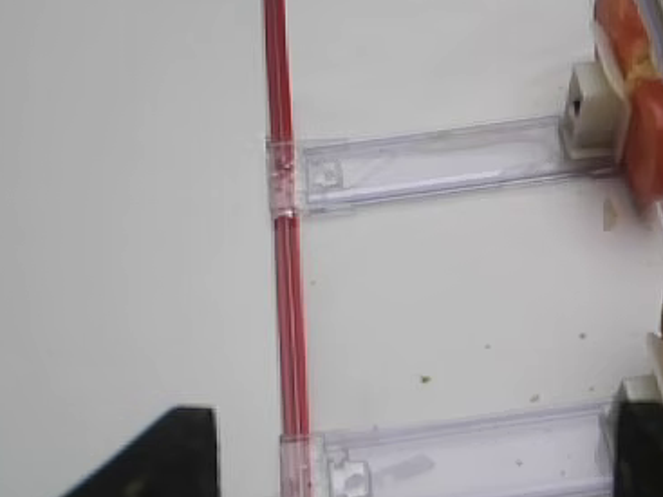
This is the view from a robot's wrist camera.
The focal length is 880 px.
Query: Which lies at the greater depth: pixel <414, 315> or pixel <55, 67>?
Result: pixel <55, 67>
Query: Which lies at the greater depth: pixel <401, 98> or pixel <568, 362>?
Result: pixel <401, 98>
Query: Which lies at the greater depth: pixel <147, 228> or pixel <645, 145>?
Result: pixel <147, 228>
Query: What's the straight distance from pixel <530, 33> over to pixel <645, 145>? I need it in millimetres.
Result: 118
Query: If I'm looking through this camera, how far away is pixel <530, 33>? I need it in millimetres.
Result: 427
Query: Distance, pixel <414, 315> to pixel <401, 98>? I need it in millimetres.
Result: 114
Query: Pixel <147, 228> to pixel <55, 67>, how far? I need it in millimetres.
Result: 113
